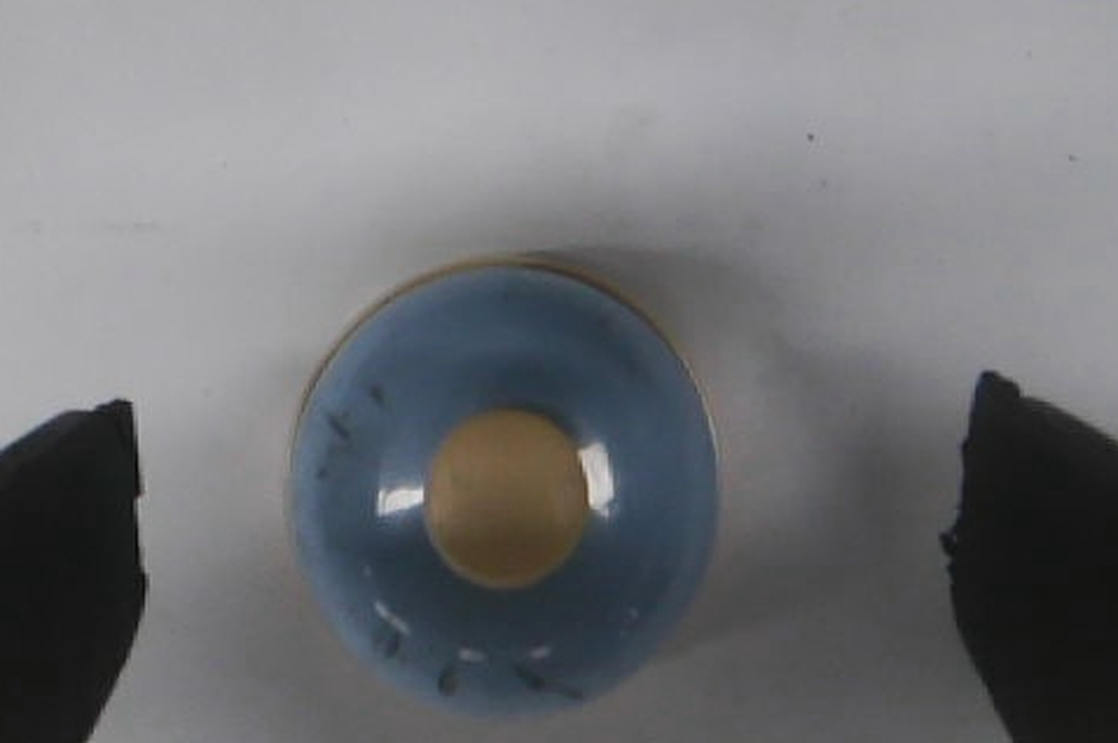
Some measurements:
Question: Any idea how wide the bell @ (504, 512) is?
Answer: roughly 56 mm

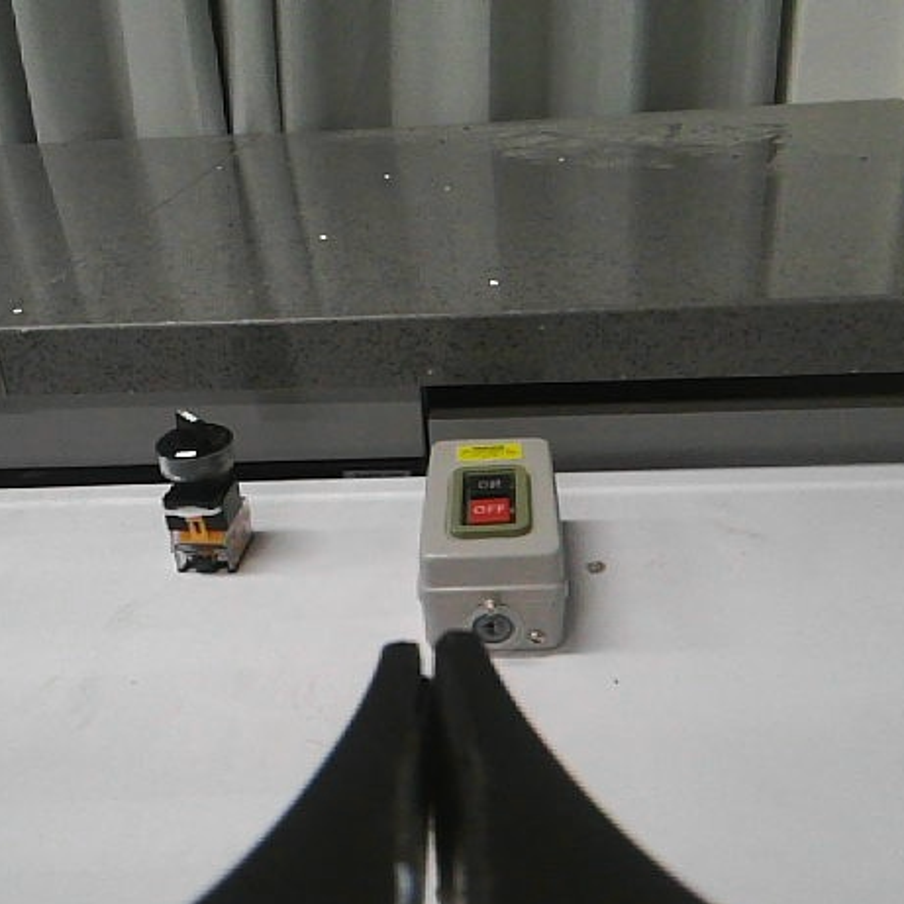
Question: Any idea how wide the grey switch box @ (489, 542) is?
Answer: roughly 57 mm

